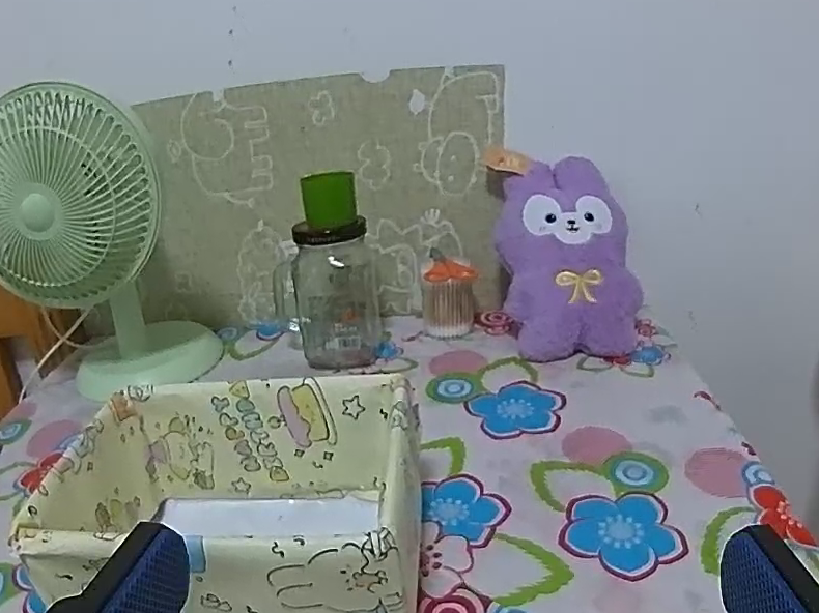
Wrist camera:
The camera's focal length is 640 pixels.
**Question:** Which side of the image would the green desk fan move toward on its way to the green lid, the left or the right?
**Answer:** right

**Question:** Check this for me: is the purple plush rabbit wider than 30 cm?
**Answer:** no

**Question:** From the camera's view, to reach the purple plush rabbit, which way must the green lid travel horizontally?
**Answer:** right

